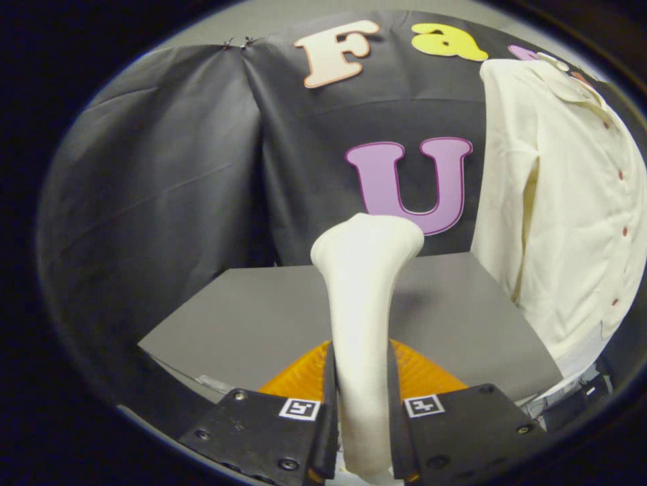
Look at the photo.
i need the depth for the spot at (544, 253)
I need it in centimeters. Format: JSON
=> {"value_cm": 14.5}
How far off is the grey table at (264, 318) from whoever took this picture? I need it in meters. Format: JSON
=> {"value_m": 0.270}
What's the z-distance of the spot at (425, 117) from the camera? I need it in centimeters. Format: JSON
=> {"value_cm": 40.8}
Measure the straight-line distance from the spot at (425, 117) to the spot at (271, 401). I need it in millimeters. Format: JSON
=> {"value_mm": 601}
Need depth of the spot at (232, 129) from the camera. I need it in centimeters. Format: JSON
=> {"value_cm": 44.0}
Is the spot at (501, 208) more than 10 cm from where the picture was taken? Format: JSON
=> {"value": true}
